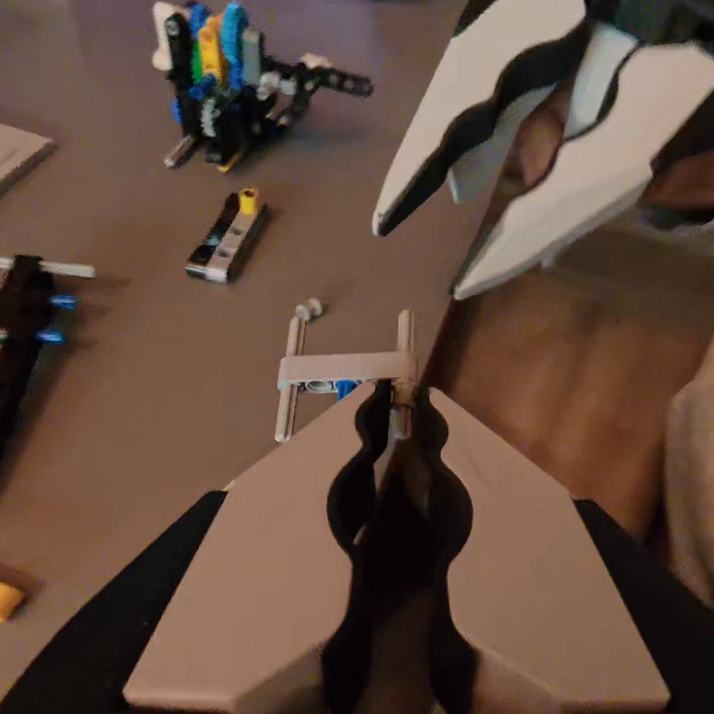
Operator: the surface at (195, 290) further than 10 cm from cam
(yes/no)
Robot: Yes
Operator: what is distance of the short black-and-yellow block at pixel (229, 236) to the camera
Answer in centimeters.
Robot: Approximately 25.5 cm
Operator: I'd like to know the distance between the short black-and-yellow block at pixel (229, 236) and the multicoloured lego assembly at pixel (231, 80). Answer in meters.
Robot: Approximately 0.081 m
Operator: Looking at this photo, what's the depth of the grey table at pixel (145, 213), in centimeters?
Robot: Approximately 27.2 cm
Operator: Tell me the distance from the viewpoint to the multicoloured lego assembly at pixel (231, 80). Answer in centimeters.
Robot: Approximately 28.6 cm
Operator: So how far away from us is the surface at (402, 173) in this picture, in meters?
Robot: Approximately 0.172 m
